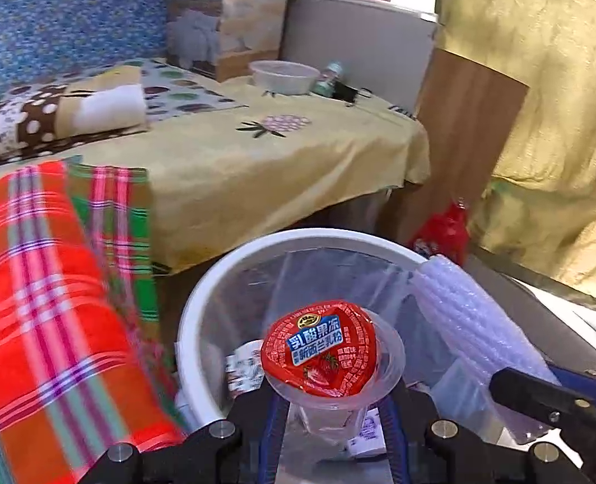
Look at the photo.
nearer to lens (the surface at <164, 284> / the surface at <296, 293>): The surface at <296, 293>
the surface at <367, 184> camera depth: 85 centimetres
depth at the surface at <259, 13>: 102 centimetres
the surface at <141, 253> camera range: 42 centimetres
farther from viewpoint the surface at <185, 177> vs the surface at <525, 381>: The surface at <185, 177>
